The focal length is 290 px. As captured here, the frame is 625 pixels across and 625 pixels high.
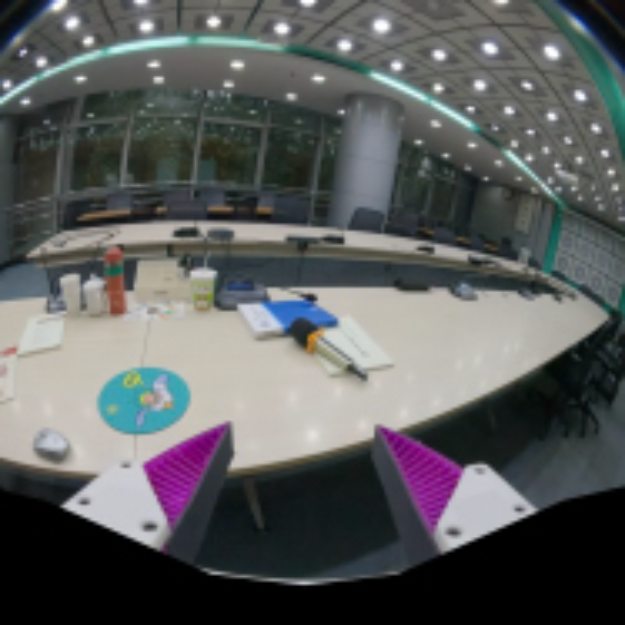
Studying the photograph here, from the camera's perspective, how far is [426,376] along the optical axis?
80.4cm

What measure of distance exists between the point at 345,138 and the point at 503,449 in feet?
15.173

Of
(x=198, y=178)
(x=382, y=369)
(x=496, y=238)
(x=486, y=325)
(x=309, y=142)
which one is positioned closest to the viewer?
(x=382, y=369)

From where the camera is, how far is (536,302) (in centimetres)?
208.8

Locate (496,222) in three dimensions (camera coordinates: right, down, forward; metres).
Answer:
(6.325, -3.131, 8.236)

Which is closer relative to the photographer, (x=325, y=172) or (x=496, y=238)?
(x=325, y=172)

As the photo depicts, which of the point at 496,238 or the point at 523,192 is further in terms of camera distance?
the point at 496,238

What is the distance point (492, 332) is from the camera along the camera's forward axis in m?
1.216

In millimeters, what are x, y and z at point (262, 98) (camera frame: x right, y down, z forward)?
(-942, -4200, 4516)

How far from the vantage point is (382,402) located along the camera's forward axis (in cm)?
67.4

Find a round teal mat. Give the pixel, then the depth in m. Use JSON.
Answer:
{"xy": [145, 399], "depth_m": 0.539}

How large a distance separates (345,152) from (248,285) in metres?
4.018

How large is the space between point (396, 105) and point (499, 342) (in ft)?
14.414

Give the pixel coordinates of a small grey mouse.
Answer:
(55, 446)

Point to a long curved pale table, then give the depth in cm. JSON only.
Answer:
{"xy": [432, 365], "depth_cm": 86.5}

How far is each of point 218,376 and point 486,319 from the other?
1353 millimetres

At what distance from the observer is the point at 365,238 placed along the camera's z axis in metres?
2.946

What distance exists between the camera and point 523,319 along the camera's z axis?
1.514 m

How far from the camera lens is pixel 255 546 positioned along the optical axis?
879mm

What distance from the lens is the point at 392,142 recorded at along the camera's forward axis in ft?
12.990
